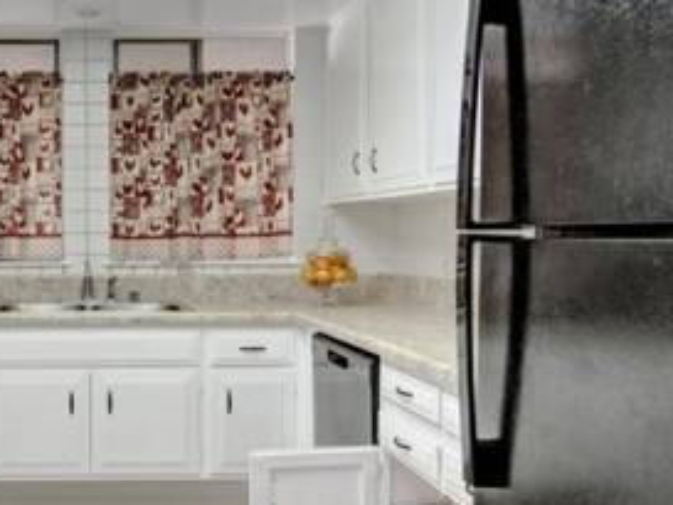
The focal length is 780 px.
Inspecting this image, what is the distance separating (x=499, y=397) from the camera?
1064 mm

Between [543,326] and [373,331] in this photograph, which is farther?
[373,331]

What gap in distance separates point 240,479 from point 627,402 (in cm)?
275

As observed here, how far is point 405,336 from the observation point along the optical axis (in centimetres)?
263

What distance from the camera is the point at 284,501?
210 cm

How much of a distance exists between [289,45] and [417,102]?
1289mm

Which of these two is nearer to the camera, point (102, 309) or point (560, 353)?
point (560, 353)

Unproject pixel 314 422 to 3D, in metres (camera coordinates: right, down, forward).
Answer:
(-0.12, 0.66, 3.16)

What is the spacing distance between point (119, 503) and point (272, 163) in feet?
5.85

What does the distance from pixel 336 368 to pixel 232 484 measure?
0.90 metres

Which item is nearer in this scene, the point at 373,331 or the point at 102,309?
the point at 373,331

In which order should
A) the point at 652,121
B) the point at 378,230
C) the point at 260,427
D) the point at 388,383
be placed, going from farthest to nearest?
the point at 378,230, the point at 260,427, the point at 388,383, the point at 652,121

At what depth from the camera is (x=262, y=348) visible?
11.1 feet

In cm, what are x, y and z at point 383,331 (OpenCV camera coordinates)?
(12, 26, 276)

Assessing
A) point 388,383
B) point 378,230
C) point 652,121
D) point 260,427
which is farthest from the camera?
point 378,230

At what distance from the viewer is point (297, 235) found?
4.02 meters

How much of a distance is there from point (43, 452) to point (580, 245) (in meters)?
2.74

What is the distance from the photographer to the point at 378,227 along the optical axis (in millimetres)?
4002

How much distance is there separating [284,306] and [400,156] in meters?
1.08

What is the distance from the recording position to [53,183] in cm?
365

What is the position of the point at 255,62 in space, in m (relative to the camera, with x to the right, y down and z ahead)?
(-0.43, -0.96, 4.03)

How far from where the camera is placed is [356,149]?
357 cm

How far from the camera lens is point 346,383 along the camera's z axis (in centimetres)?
279
